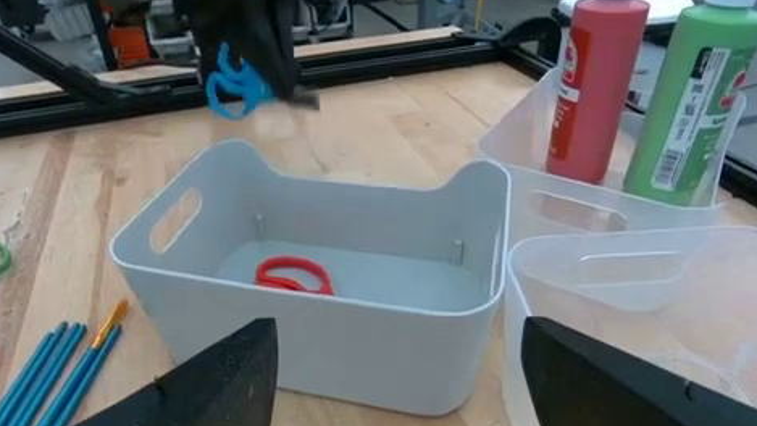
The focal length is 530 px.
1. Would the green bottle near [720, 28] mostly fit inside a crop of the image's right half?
yes
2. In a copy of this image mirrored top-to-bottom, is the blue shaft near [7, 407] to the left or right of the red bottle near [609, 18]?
left
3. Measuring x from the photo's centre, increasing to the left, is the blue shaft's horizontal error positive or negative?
positive
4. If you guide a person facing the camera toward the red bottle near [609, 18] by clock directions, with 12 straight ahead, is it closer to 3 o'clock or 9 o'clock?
9 o'clock
